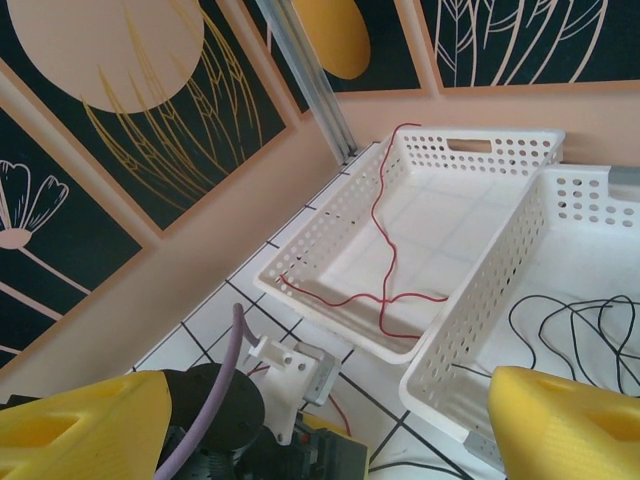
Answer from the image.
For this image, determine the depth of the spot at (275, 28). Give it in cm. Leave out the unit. 70
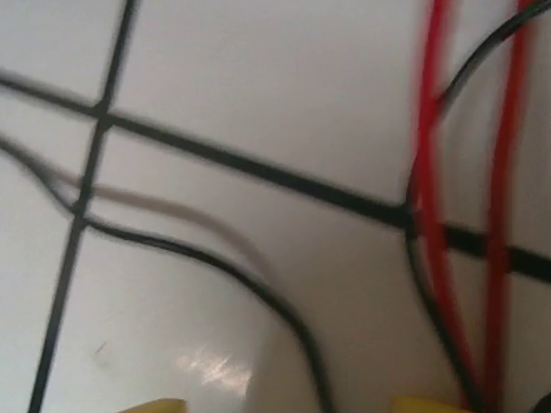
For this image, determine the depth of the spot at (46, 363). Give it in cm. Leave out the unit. 12
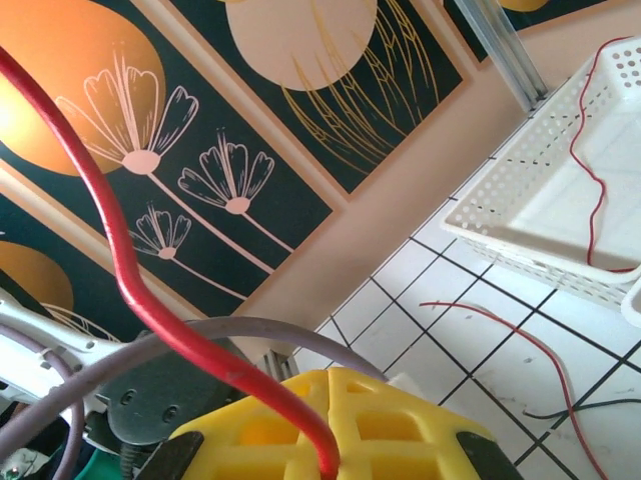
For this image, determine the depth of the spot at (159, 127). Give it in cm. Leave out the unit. 64
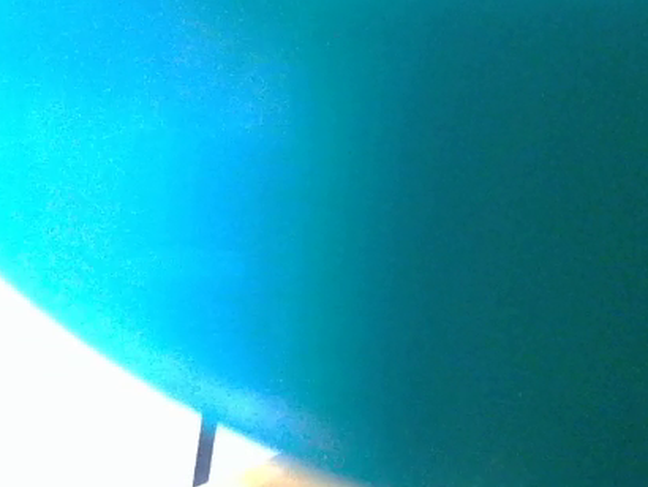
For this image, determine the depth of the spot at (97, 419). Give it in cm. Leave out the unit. 15
